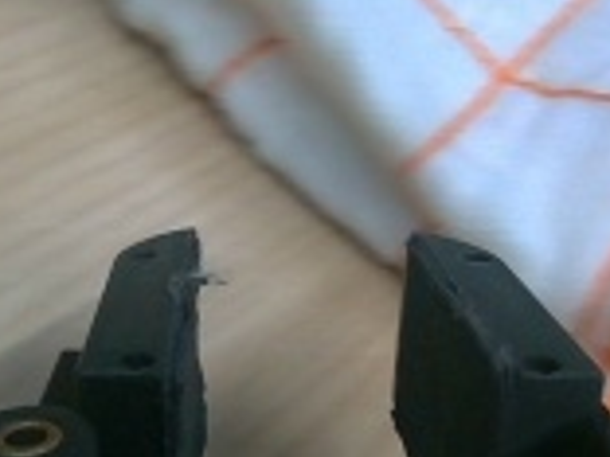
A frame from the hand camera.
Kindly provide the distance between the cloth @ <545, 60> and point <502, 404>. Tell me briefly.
The distance is about 0.097 m.

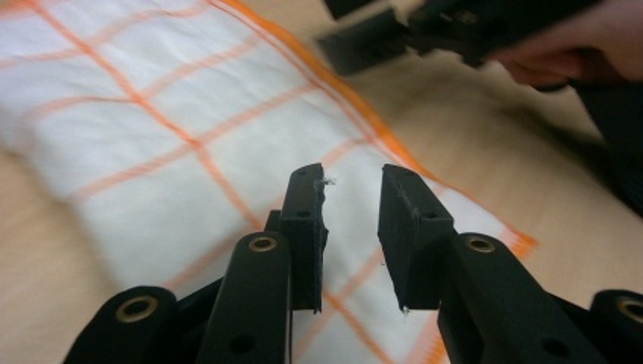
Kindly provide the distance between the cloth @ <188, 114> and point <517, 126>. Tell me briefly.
The distance is about 0.207 m.

